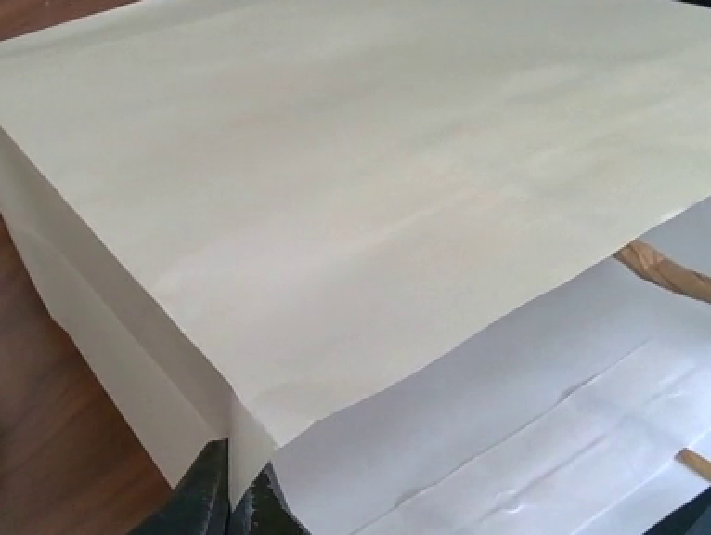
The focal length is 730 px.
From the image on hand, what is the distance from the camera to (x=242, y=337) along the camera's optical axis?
12.4 centimetres

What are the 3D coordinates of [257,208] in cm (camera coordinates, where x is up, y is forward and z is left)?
(1.3, 16.2, 2.2)

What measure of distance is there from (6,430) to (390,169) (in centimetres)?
25.1

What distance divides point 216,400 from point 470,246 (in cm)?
5.8

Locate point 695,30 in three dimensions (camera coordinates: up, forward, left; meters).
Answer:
(0.070, 0.235, -0.101)

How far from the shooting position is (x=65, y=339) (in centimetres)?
34.7

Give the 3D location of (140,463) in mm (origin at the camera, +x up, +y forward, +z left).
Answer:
(-98, 346, 108)

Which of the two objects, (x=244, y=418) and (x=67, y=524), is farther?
(x=67, y=524)

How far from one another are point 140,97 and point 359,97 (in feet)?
0.224

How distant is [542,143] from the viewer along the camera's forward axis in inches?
7.09

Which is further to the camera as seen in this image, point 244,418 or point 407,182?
point 407,182

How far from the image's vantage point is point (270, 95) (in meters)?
0.217

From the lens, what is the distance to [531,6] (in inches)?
10.42

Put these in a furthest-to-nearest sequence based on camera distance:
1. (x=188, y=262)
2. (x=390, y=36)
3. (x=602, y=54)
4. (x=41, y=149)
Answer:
(x=390, y=36) → (x=602, y=54) → (x=41, y=149) → (x=188, y=262)

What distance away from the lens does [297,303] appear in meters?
0.132

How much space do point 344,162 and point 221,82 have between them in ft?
0.235

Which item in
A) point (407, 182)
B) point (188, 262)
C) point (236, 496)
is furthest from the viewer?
point (407, 182)

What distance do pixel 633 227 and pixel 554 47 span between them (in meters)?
0.102

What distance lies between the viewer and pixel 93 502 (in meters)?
0.333

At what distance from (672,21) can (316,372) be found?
18.8 centimetres

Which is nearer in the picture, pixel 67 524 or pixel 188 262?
pixel 188 262

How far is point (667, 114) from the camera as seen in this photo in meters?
0.190

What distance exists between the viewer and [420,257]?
144mm
